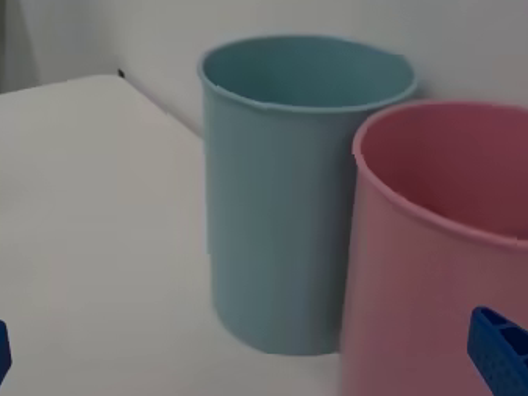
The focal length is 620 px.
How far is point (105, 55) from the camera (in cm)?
111.6
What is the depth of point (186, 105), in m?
0.876
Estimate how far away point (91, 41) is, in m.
1.156
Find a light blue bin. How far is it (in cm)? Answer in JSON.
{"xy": [280, 201], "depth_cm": 42.5}
